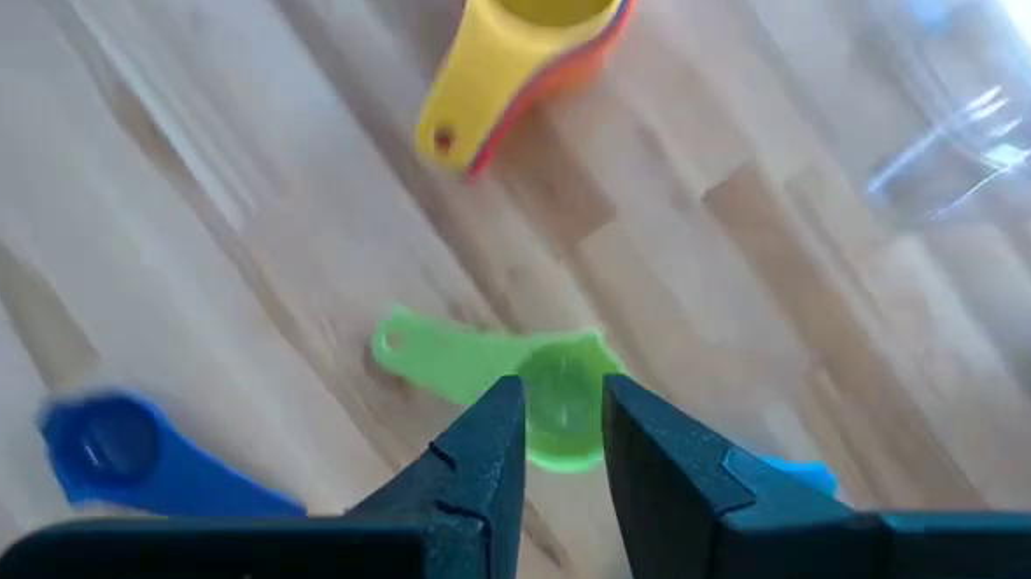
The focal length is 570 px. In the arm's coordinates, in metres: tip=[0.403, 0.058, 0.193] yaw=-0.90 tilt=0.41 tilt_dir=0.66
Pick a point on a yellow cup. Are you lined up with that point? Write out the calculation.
Yellow cup: at (541, 28)
Going straight down, the gripper lands at: (534, 358)
Gap right in the image: about 0.001 m
Gap up in the image: about 0.149 m
Image right, in the arm's axes = (cos(yaw), sin(yaw)) = (cos(-0.90), sin(-0.90)) = (0.622, -0.783)
Image up, in the arm's axes = (-sin(yaw), cos(yaw)) = (0.783, 0.622)
Move = gap right * image right + gap up * image up = 0.001 * (0.622, -0.783) + 0.149 * (0.783, 0.622) = (0.117, 0.092) m
Goal = tip + move = (0.403, 0.058) + (0.117, 0.092) = (0.520, 0.150) m
Distance to move = sqrt(0.117^2 + 0.092^2) = 0.149 m
Lined up (within 0.02 m)? 0.149 >= 0.02, so no
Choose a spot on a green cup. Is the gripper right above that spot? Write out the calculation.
Green cup: at (452, 359)
Going straight down, the gripper lands at: (534, 358)
Gap right in the image: about -0.040 m
Gap up in the image: about -0.001 m
Image right, in the arm's axes = (cos(yaw), sin(yaw)) = (cos(-0.90), sin(-0.90)) = (0.622, -0.783)
Image up, in the arm's axes = (-sin(yaw), cos(yaw)) = (0.783, 0.622)
Move = gap right * image right + gap up * image up = -0.040 * (0.622, -0.783) + (-0.001) * (0.783, 0.622) = (-0.026, 0.031) m
Goal = tip + move = (0.403, 0.058) + (-0.026, 0.031) = (0.377, 0.089) m
Distance to move = sqrt((-0.026)^2 + 0.031^2) = 0.040 m
Lined up (within 0.02 m)? 0.040 >= 0.02, so no
